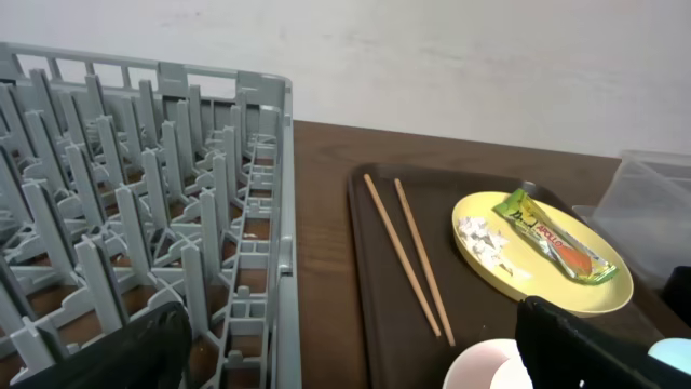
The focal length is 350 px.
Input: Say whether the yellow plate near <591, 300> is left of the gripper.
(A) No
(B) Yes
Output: (A)
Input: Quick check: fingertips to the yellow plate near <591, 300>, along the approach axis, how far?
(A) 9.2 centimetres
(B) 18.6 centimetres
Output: (B)
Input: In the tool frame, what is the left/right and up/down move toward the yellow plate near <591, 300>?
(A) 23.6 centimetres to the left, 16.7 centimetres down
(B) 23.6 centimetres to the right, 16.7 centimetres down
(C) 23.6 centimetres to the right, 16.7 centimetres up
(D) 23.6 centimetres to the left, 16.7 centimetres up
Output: (B)
